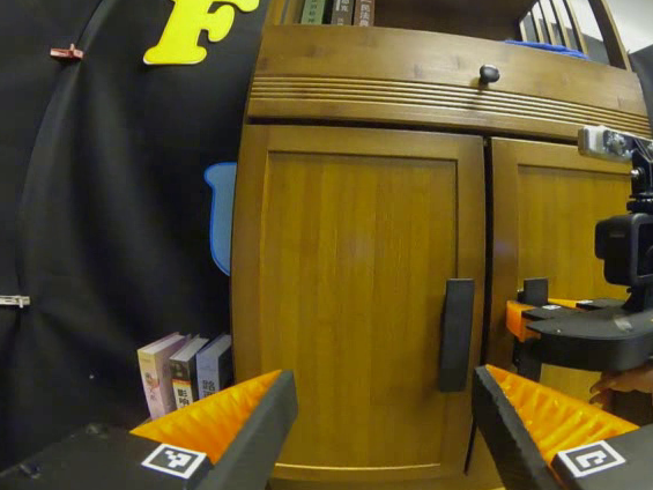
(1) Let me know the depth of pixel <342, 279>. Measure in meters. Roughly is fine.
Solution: 0.43 meters
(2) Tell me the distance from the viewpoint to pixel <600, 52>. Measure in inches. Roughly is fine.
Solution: 40 inches
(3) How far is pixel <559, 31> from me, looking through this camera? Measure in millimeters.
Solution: 589 millimeters
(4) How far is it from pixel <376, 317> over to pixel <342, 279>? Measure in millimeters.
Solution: 66 millimeters
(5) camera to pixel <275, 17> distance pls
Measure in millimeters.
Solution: 446 millimeters
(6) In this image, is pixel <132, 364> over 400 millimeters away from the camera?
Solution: yep
